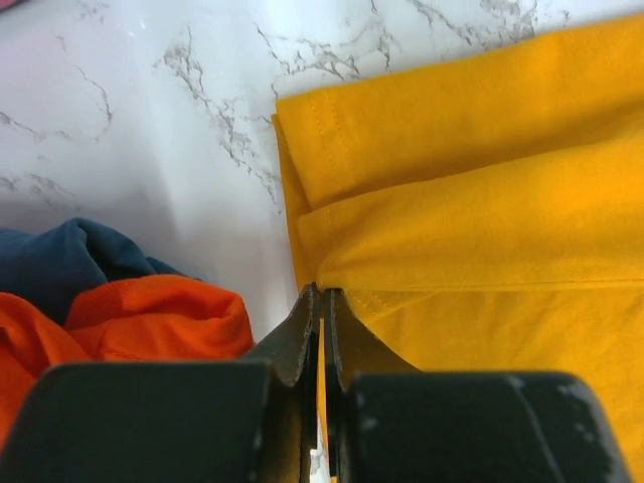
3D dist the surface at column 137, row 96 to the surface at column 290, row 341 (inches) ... 5
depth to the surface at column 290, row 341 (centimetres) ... 9
